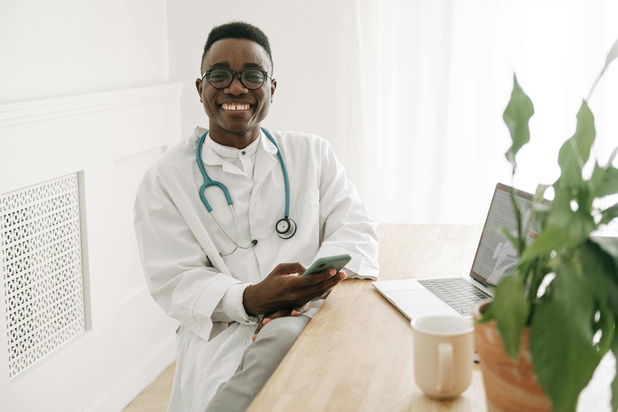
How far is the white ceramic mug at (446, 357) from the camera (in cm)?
91.0
